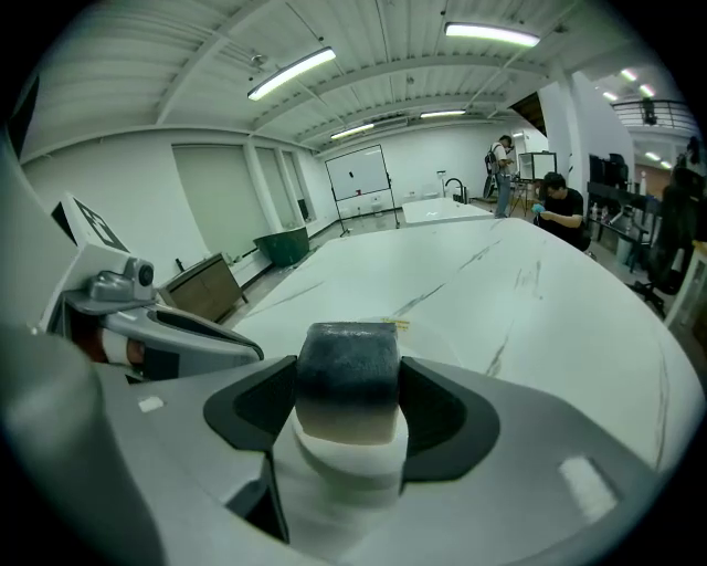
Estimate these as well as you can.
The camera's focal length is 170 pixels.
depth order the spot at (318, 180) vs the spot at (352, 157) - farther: the spot at (318, 180)
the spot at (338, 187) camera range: 3.31 metres
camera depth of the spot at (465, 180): 4.14 metres
